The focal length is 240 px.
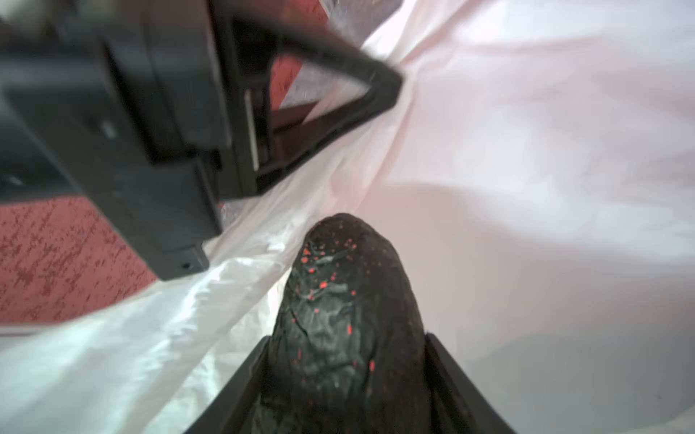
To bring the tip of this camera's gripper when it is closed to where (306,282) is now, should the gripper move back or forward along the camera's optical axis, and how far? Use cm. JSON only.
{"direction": "back", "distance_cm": 2.3}

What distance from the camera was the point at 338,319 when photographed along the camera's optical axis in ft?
0.214

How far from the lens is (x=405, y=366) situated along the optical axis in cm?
6.5

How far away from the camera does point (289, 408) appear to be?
0.063m

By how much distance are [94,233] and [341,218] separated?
0.620 metres

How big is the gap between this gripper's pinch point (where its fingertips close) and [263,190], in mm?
68

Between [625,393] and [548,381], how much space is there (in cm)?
4.5

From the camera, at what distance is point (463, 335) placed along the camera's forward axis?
0.810 ft

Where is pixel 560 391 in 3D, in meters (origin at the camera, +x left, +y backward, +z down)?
(-0.178, -0.200, 0.139)

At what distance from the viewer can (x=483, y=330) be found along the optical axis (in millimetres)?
240

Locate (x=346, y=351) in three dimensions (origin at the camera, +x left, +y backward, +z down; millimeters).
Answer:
(-1, -62, 34)

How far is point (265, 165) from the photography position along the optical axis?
97 mm

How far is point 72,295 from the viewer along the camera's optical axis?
48.2 centimetres

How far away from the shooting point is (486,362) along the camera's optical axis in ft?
0.756

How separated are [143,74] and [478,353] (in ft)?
0.975

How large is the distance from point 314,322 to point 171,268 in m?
0.067

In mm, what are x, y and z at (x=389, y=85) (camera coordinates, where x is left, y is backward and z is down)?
(-20, -107, -52)

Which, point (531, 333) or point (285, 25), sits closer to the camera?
point (285, 25)

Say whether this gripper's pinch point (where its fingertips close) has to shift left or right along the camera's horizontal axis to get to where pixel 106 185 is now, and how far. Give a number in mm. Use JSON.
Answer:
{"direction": "left", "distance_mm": 61}

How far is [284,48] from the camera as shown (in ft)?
0.248

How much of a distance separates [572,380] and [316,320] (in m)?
0.256

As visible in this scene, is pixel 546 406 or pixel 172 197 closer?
pixel 172 197

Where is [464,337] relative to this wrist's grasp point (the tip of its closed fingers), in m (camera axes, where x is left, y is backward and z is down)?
(-0.124, -0.151, 0.070)

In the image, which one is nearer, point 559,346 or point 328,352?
point 328,352

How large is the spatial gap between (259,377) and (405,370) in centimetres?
4.2
